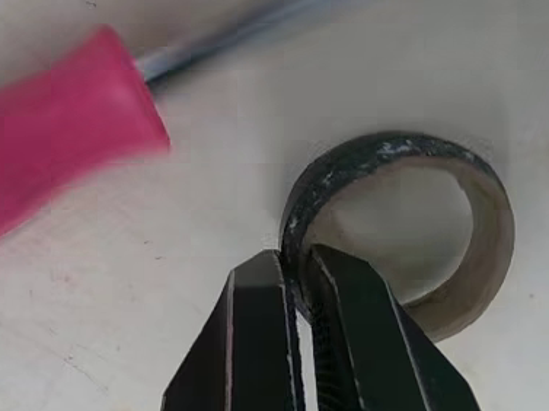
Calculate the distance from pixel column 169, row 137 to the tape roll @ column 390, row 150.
1.5 in
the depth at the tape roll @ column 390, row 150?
4.0 in
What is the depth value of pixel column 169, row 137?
3.9 in
